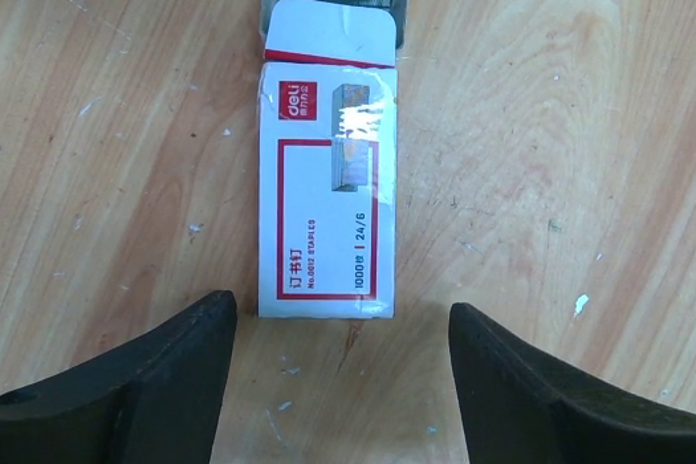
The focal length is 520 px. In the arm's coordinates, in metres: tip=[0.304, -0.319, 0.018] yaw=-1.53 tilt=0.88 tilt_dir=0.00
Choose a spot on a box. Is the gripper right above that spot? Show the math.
Box: at (328, 206)
Going straight down, the gripper lands at: (339, 309)
Offset right in the image ≈ -0.004 m
Offset up in the image ≈ 0.028 m
Image right, in the arm's axes = (cos(yaw), sin(yaw)) = (cos(-1.53), sin(-1.53)) = (0.041, -0.999)
Image up, in the arm's axes = (-sin(yaw), cos(yaw)) = (0.999, 0.041)
Move = offset right × image right + offset up × image up = -0.004 × (0.041, -0.999) + 0.028 × (0.999, 0.041) = (0.028, 0.005) m
Target = tip + move = (0.304, -0.319) + (0.028, 0.005) = (0.332, -0.314) m
Distance to move = √(0.028² + 0.005²) = 0.028 m
Lined up (within 0.02 m)? 0.028 ≥ 0.02, so no
